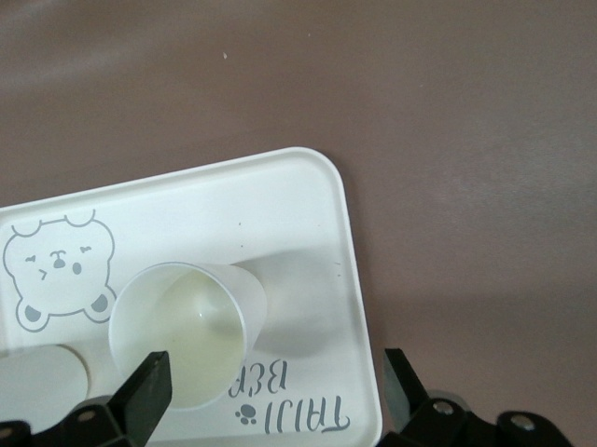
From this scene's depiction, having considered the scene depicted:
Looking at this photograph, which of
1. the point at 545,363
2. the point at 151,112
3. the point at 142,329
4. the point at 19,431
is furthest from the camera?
the point at 151,112

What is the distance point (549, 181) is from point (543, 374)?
127 mm

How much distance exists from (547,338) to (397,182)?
0.141 meters

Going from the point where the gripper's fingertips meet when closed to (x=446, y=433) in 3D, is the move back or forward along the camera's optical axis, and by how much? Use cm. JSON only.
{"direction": "back", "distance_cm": 7.1}

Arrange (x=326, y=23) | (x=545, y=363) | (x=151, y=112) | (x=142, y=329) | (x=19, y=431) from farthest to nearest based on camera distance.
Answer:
(x=151, y=112) → (x=326, y=23) → (x=545, y=363) → (x=142, y=329) → (x=19, y=431)

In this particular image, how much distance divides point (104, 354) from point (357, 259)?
0.213 m

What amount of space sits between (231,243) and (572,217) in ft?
0.757

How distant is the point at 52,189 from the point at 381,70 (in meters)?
0.277

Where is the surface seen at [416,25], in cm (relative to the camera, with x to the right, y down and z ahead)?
(8.1, -13.9, 24.9)

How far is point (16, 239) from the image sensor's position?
0.979 feet

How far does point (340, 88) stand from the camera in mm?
257

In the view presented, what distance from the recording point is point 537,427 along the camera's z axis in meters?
0.092

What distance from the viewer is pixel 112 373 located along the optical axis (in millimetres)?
283

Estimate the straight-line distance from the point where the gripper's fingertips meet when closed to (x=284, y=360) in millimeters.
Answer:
103

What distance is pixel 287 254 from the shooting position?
0.852ft

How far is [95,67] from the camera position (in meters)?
0.290

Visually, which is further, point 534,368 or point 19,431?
point 534,368

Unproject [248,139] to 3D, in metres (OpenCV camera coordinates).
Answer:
(-0.039, -0.064, 0.268)

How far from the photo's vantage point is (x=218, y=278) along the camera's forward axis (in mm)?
188

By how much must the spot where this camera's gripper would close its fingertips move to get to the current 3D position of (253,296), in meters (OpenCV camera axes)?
(-0.020, -0.013, 0.071)

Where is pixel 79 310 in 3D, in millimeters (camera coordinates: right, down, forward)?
(-178, 69, 289)

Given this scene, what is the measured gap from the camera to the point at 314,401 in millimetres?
255

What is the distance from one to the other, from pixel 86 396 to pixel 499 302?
1.047 feet

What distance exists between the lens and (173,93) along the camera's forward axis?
0.913 ft

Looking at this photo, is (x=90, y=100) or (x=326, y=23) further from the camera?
(x=90, y=100)

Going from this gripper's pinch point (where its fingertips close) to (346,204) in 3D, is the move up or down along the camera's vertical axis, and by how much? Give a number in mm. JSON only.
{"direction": "up", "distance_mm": 74}

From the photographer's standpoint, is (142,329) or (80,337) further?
(80,337)
